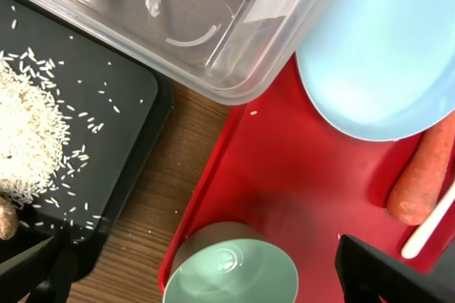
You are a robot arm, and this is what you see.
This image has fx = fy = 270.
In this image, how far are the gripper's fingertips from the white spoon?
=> ~0.321 metres
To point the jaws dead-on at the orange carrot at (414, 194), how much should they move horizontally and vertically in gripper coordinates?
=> right: 0.196 metres; down: 0.075 metres
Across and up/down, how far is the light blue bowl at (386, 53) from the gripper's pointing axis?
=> right: 0.154 metres; up: 0.046 metres
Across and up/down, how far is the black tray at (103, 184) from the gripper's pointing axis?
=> left: 0.087 metres; down: 0.054 metres
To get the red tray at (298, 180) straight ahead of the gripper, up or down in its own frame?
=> down
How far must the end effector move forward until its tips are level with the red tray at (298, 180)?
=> ~0.153 metres
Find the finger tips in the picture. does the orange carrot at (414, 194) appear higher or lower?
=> higher
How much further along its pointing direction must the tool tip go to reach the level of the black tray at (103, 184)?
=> ~0.124 metres
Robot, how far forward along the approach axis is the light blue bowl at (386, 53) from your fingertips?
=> ~0.175 metres
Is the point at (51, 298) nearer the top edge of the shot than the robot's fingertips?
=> no
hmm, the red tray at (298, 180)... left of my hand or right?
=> right
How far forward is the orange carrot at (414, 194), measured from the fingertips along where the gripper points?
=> ~0.141 metres
